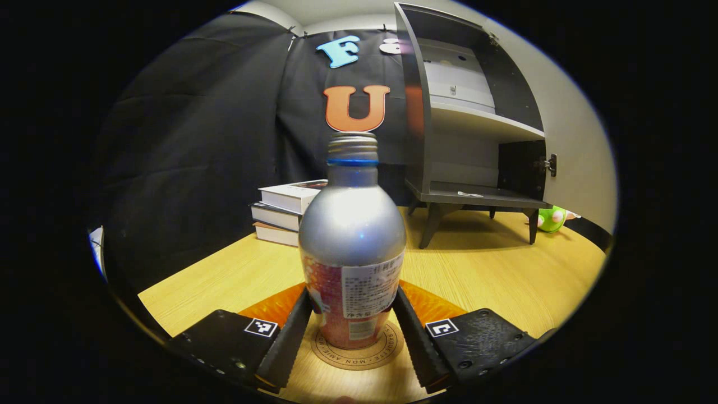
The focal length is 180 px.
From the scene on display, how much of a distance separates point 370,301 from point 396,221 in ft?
0.174

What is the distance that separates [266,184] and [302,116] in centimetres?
38.7

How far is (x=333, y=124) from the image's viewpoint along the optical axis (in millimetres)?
700

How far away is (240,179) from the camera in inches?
24.14

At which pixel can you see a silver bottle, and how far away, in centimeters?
(353,240), 7.6 centimeters

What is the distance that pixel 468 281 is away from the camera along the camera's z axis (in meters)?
0.219

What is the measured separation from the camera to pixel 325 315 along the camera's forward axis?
95 mm

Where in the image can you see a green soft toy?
(549, 218)

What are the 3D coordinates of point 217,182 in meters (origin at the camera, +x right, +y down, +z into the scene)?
(-0.546, -0.095, 0.539)

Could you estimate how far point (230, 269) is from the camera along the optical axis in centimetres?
23.7

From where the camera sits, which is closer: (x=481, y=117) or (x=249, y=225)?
(x=481, y=117)

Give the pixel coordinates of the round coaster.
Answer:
(359, 352)

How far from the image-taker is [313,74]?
0.667 m

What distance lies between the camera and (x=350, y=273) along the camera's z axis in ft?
0.253

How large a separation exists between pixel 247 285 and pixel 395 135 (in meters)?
0.720

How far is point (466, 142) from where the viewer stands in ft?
1.532

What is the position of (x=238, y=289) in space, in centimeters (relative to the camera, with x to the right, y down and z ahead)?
(-17.4, 14.1, 19.1)

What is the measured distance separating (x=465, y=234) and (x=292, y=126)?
81.5 cm

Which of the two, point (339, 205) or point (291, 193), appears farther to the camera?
point (291, 193)

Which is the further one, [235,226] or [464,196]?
[235,226]
